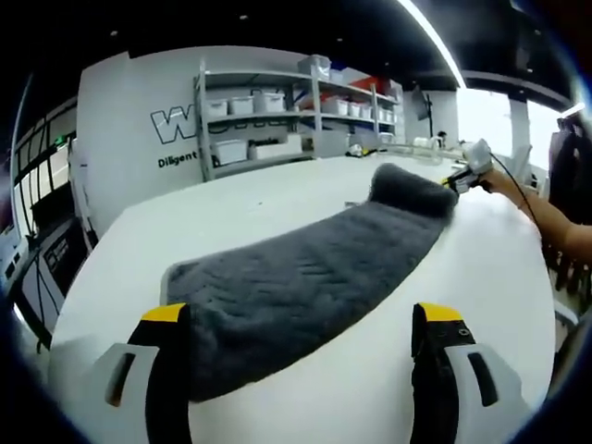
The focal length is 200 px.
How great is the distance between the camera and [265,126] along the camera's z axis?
2.658 metres

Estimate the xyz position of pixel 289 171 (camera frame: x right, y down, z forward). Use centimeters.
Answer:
(-4.6, -22.9, 88.0)

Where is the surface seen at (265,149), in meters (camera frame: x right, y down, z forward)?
(-0.437, -0.899, 2.311)

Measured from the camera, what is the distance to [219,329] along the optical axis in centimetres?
12.5

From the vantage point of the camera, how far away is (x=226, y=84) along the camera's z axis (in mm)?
2004

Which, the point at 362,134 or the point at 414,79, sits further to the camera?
the point at 414,79

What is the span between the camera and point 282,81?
7.552ft

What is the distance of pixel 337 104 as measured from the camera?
8.684ft

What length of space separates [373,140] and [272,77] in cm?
208.2

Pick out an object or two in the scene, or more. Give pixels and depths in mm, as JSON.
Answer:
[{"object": "dark grey towel", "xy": [305, 268], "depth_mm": 207}, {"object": "white table", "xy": [230, 200], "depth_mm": 523}]

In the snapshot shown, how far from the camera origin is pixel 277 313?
0.150 metres

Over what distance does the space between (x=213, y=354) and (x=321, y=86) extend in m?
3.402

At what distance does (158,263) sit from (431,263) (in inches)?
15.37

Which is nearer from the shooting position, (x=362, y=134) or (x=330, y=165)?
(x=330, y=165)

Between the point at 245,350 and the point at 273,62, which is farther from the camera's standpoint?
the point at 273,62

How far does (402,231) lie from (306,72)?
3.121 m

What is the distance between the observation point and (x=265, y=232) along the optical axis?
0.321m

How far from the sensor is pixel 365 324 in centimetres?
14.3
